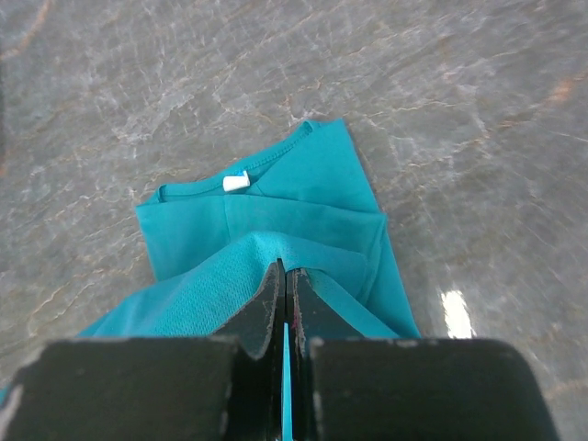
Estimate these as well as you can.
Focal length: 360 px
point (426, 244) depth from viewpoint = 286 mm
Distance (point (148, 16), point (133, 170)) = 173 mm
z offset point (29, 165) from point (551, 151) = 142 mm
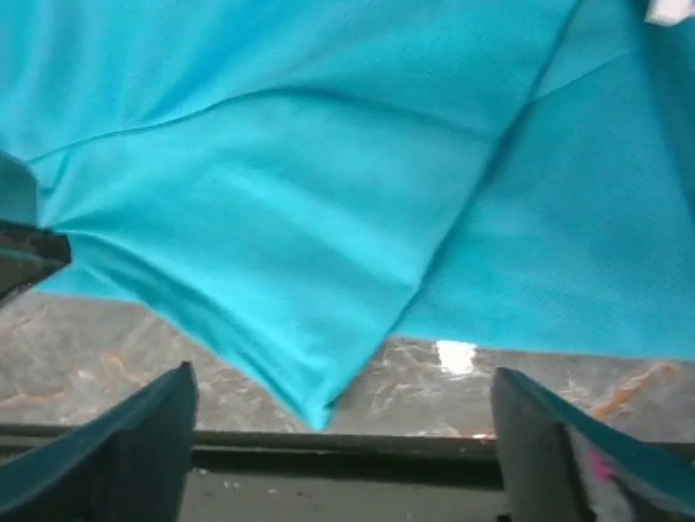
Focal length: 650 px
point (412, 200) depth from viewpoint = 196 mm
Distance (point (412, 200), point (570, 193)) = 46 mm
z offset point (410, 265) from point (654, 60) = 34 mm
